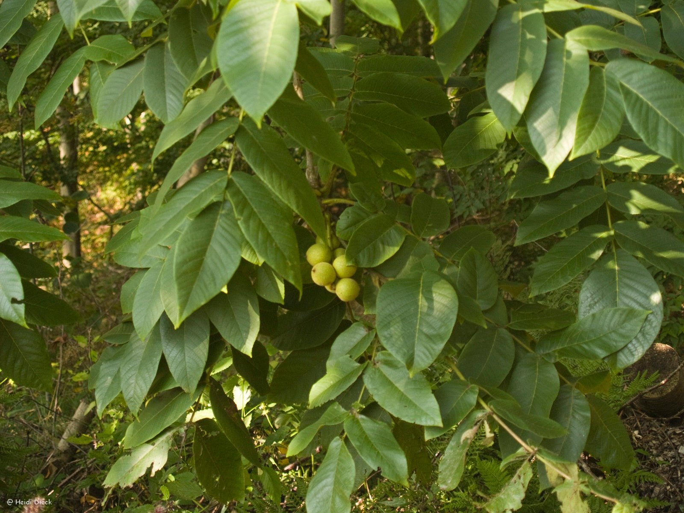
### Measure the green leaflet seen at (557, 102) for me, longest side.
0.17 m

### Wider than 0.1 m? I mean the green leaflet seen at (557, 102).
no

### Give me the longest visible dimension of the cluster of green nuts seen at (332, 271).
0.10 m

